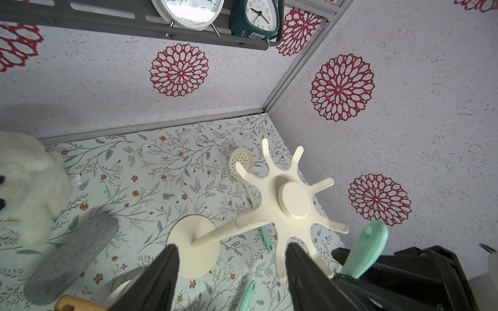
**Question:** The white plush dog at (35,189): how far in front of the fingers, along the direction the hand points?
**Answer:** 7.0 inches

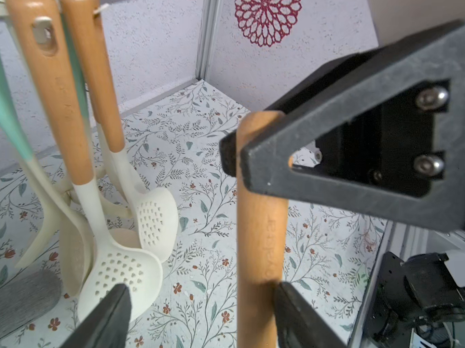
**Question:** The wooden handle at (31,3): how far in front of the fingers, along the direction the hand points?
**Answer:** 2.6 inches

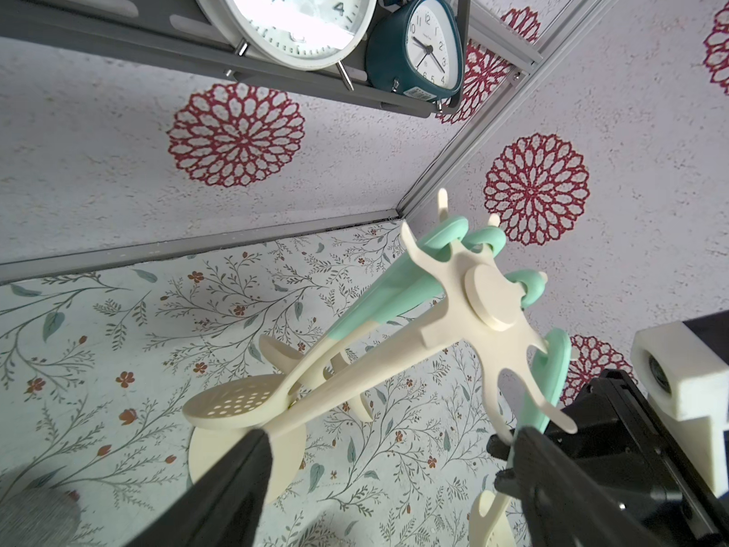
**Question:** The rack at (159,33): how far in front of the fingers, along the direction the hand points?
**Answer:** 5.5 inches

